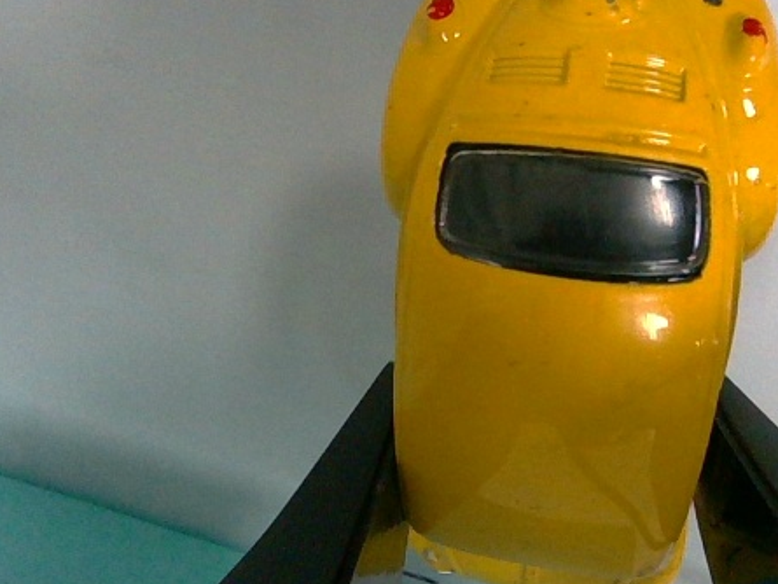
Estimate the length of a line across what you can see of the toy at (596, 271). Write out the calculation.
Actual span ≈ 3.5 cm
Endpoints: (399, 238), (737, 295)
Span in pixels = √((737 − 399)² + (295 − 238)²) = 343 px
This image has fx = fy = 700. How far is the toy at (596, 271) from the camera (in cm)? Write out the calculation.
Distance = focal length × actual span / span in pixels = 700 × 3.5 / 343 = 7.1 cm
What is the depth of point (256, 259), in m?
0.157
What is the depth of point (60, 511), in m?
0.180
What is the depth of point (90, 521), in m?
0.179
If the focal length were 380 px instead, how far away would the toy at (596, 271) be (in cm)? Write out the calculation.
Distance = focal length × actual span / span in pixels = 380 × 3.5 / 343 = 3.9 cm
